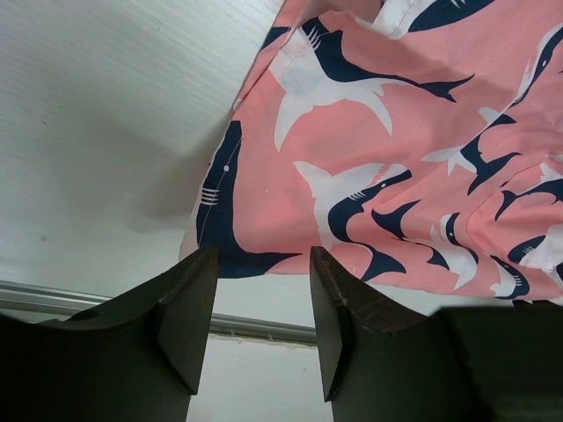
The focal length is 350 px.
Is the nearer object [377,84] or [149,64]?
[149,64]

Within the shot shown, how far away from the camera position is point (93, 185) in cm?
20.9

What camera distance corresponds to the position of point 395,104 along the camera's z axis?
0.226 meters

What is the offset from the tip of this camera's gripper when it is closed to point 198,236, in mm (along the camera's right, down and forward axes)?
(-48, 2, 86)

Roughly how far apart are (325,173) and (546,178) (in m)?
0.234

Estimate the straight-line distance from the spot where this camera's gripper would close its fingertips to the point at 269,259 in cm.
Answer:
12.1

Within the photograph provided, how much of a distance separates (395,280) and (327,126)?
0.517ft

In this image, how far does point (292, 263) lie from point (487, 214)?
8.28 inches

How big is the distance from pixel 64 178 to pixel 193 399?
31.9 cm

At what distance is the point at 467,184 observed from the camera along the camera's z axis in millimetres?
306

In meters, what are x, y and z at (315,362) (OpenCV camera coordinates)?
(0.051, 0.203, 0.456)

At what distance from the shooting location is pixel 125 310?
0.078 m

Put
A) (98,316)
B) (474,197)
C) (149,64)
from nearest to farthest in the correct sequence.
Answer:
(98,316) < (149,64) < (474,197)

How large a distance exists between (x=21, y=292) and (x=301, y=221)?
207 mm

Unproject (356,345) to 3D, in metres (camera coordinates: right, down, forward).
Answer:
(0.015, 0.025, 0.064)

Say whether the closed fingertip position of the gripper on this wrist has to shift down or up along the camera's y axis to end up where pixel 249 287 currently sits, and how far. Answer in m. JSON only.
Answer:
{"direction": "down", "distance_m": 0.055}

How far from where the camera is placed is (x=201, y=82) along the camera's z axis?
0.629 feet

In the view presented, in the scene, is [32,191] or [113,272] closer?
[32,191]

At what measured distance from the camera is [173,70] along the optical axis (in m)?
0.184

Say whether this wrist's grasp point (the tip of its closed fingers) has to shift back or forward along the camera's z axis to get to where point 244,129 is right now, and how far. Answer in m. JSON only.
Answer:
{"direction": "forward", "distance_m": 0.068}

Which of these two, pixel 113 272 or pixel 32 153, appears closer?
pixel 32 153

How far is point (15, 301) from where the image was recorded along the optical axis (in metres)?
0.240

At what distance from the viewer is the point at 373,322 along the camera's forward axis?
2.67 inches

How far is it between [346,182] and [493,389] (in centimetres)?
24.1

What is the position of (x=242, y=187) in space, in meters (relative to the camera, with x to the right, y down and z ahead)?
(-0.024, -0.015, 0.238)

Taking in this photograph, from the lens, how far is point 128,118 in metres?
0.191

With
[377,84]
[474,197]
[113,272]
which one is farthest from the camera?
[474,197]
